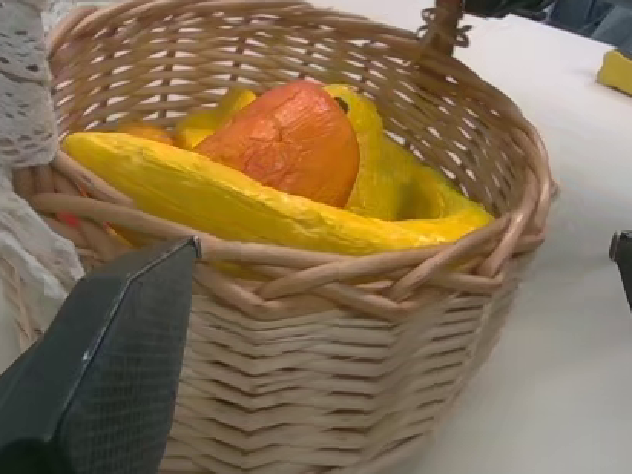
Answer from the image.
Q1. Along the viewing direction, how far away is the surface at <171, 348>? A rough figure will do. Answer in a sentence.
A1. Relative to the camera, the surface at <171, 348> sits at a depth of 0.09 m.

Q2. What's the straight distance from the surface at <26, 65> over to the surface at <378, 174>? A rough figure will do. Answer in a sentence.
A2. Taking depth into account, the surface at <26, 65> and the surface at <378, 174> are 0.15 m apart.

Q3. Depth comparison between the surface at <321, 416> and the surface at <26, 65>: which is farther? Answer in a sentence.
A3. Seen from the camera, of the surface at <321, 416> and the surface at <26, 65> the further one is the surface at <321, 416>.

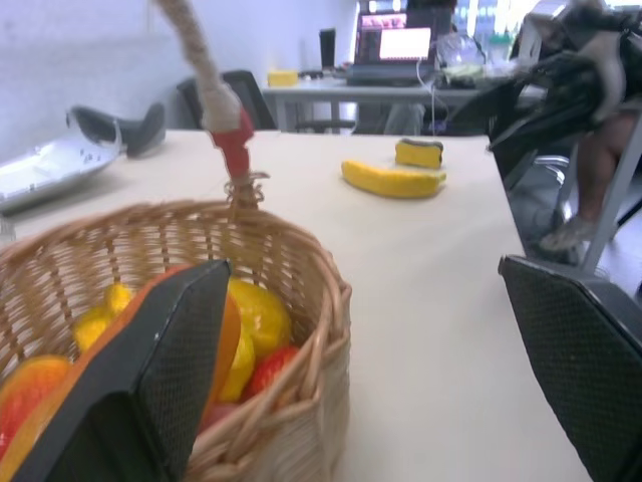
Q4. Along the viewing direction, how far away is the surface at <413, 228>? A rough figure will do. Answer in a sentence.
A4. Relative to the camera, the surface at <413, 228> sits at a depth of 0.46 m.

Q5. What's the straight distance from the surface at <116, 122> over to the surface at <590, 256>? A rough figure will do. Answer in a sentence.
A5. Taking depth into account, the surface at <116, 122> and the surface at <590, 256> are 1.49 m apart.

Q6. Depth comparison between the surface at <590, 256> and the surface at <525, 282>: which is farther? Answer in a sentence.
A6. Seen from the camera, of the surface at <590, 256> and the surface at <525, 282> the further one is the surface at <590, 256>.

